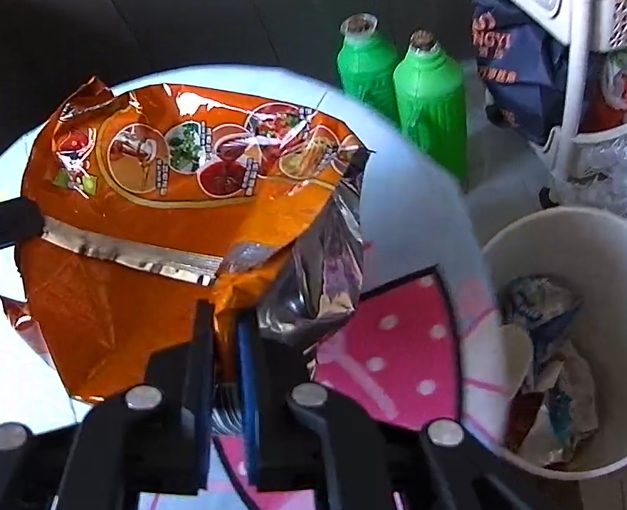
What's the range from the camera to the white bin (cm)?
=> 38.6 cm
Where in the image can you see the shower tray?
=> I can't find the shower tray in this picture.
